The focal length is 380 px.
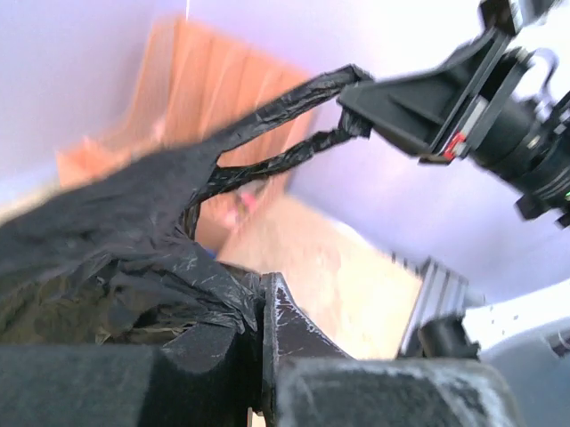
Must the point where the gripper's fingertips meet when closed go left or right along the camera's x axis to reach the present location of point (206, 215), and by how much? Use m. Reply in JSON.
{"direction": "left", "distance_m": 0.130}

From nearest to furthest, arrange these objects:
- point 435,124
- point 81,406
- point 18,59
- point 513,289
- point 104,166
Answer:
1. point 81,406
2. point 435,124
3. point 18,59
4. point 104,166
5. point 513,289

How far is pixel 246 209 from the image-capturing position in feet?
2.419

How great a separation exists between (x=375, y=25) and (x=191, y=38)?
1.174 feet

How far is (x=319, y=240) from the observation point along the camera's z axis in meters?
0.826

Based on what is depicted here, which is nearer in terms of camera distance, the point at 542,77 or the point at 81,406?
the point at 81,406

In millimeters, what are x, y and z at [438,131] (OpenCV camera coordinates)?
(116, -62, 290)

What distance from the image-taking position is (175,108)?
2.698 feet

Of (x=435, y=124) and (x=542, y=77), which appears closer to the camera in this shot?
(x=435, y=124)

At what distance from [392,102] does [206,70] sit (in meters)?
0.588

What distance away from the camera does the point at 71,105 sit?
704 millimetres

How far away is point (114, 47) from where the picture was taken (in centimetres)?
71.4

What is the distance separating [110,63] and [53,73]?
0.120 metres

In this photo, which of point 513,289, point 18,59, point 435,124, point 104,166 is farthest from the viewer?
point 513,289

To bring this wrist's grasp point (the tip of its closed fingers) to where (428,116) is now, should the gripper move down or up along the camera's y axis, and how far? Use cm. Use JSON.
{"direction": "up", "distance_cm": 10.0}

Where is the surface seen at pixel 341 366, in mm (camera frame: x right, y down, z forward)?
(5, 13, 33)

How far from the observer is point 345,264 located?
2.608ft

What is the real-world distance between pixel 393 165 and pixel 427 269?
254 mm

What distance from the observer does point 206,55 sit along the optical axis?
2.528 feet

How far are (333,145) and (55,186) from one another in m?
0.638

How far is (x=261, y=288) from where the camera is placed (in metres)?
0.125

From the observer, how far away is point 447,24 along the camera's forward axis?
2.028 feet

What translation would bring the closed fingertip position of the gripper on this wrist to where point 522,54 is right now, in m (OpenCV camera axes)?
(0.178, -0.140, 0.125)

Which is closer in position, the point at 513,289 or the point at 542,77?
the point at 542,77

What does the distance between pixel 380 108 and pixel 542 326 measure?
410 millimetres

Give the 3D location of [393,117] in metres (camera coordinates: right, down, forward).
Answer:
(0.084, -0.074, 0.296)

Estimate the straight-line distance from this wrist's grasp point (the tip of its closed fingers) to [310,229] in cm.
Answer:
69.6
